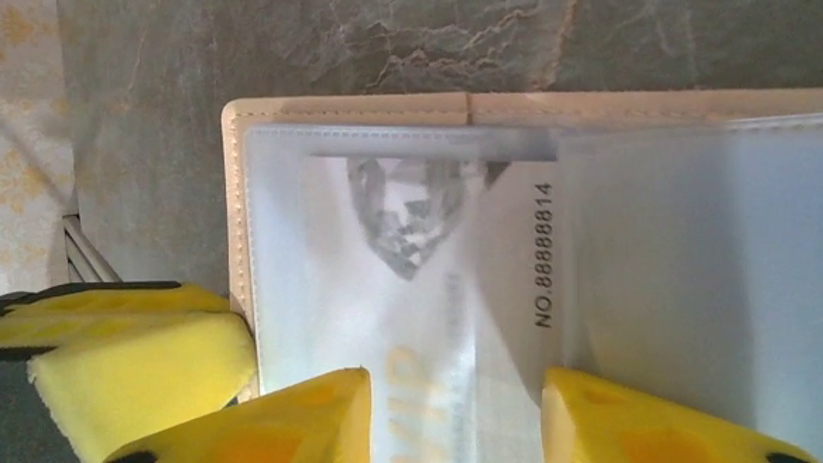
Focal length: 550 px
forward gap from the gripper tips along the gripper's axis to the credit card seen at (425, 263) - 1.6 cm
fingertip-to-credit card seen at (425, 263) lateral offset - 0.6 cm left
